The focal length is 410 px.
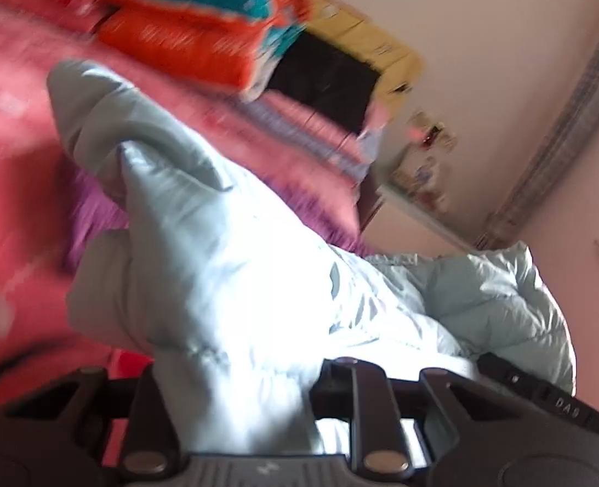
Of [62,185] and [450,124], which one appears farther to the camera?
[450,124]

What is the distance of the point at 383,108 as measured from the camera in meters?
1.50

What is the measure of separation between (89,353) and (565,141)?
5.935ft

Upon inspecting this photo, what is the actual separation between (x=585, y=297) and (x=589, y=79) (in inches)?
37.24

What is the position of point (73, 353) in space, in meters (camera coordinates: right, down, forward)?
(-0.198, 0.098, 0.311)

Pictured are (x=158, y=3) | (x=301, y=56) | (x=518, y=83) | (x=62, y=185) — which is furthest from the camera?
(x=518, y=83)

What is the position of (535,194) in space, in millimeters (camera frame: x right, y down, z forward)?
(1039, -212, 1563)

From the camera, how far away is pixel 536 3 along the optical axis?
144.6 cm

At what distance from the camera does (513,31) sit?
5.014ft

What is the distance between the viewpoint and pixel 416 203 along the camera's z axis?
1640 mm

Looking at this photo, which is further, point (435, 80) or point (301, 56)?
point (435, 80)

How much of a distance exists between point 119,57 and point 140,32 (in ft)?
0.35

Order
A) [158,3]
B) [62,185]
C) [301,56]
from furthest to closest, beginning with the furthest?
[301,56] > [158,3] > [62,185]

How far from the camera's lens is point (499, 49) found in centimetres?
157.4

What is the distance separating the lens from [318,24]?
4.924ft

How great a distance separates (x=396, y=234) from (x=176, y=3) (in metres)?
1.11

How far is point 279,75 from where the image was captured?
1280mm

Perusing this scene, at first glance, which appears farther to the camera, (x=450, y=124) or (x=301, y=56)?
(x=450, y=124)

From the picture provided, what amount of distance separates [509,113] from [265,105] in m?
1.21

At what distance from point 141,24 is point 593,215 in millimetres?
1757

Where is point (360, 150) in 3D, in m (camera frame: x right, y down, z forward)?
(0.213, -0.318, 1.369)

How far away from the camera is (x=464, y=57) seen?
5.282 ft

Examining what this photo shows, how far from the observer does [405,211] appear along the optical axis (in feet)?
4.88
